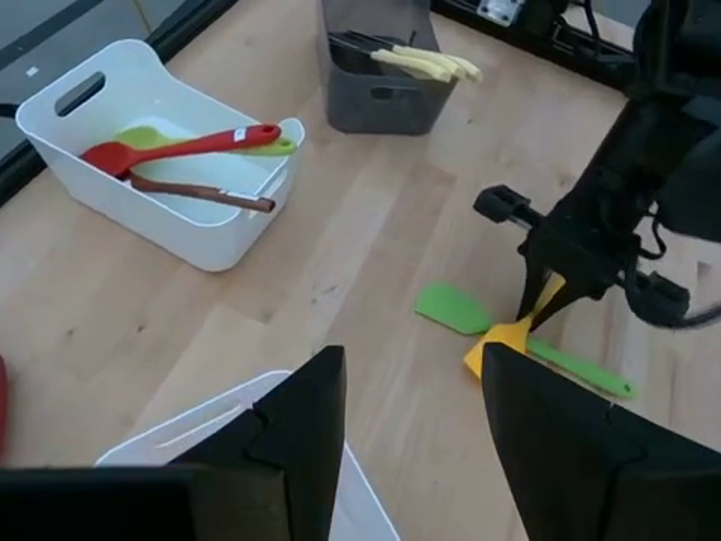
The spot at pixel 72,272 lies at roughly 39.1 centimeters from the camera.
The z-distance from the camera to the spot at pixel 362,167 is 50.5 centimeters.
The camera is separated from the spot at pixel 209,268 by 40.2 centimeters.
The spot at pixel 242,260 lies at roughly 42.0 centimeters from the camera.
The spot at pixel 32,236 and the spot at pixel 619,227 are 45.4 centimeters apart.
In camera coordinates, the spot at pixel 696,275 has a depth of 50.9 centimeters.
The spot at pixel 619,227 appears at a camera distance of 32.8 centimeters.
